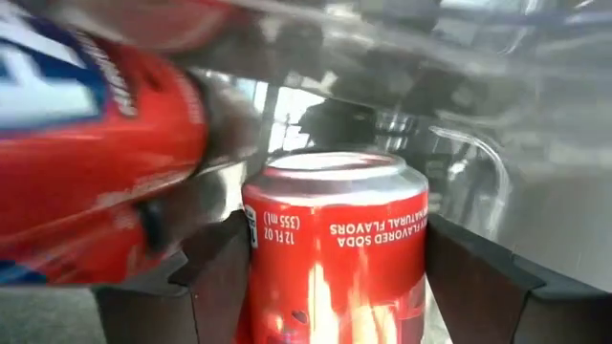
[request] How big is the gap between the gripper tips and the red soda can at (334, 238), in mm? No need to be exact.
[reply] Around 34 mm to the red soda can at (334, 238).
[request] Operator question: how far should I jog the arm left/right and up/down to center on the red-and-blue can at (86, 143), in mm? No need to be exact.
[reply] Approximately 69 mm to the left and 36 mm up.
